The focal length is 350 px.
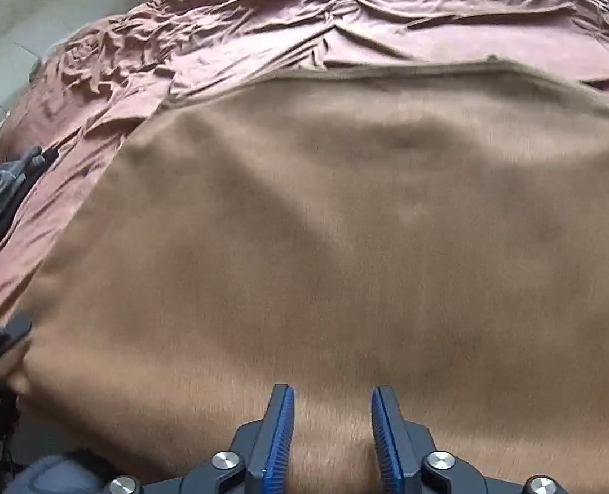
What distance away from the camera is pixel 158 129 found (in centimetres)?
32.0

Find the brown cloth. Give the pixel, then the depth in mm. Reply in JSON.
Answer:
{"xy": [393, 265], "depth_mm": 180}

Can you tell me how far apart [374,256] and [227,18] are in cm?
65.2

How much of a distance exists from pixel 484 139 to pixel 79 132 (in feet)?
2.081

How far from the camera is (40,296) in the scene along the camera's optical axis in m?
0.243

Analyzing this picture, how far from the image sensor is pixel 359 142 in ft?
0.743

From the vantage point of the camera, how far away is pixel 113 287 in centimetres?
23.3

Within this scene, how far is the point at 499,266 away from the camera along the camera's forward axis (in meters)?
0.164

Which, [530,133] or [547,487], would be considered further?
[530,133]

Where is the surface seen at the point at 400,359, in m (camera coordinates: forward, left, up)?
(0.158, -0.045, -0.052)

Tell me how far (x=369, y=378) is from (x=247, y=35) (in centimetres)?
57.7

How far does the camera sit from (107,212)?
276 millimetres

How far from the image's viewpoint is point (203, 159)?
0.872ft

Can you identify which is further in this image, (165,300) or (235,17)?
(235,17)

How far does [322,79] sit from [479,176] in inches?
6.69

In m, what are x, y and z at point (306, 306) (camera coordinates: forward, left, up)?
(0.185, -0.001, -0.031)

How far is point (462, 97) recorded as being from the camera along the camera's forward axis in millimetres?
231

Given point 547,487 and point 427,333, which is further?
point 427,333
